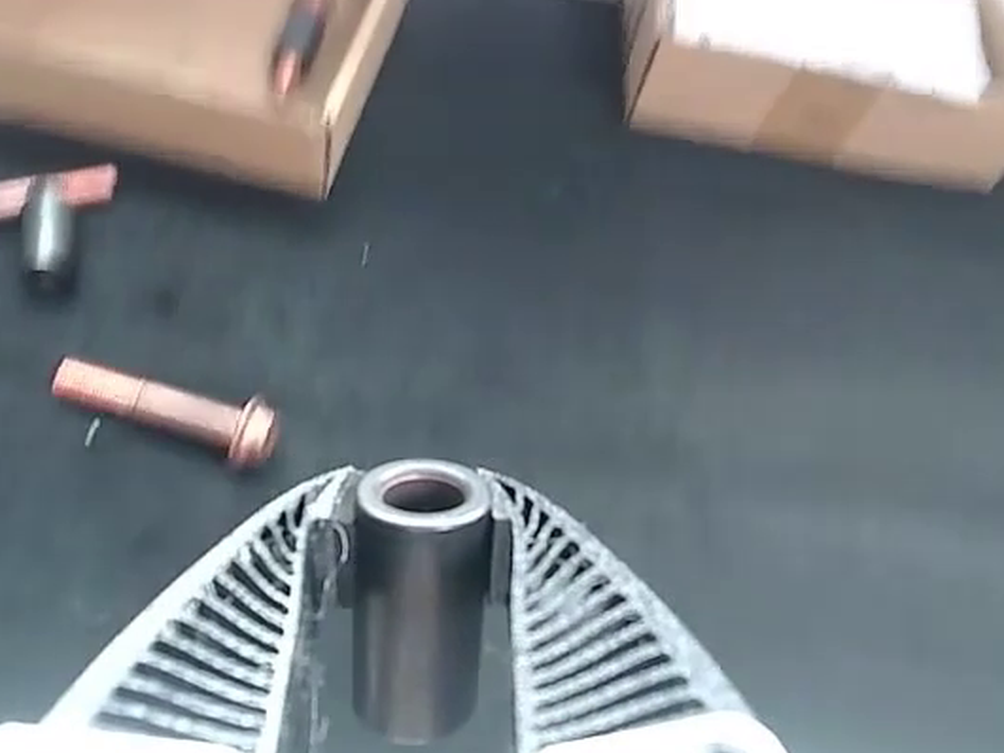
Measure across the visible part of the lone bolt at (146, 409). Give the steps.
Physical size: about 8.0 cm
Opposite edges: (52, 389), (277, 438)
Size in the image = sqrt((277 - 52)^2 + (438 - 389)^2) = 230 px
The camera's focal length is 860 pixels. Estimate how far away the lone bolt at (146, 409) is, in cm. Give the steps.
Depth = focal length * physical size / size in the image = 860 * 8.0 / 230 = 29.9 cm
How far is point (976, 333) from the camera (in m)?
0.373
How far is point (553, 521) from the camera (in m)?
0.120
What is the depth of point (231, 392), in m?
0.316
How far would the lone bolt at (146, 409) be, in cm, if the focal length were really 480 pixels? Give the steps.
Depth = focal length * physical size / size in the image = 480 * 8.0 / 230 = 16.7 cm
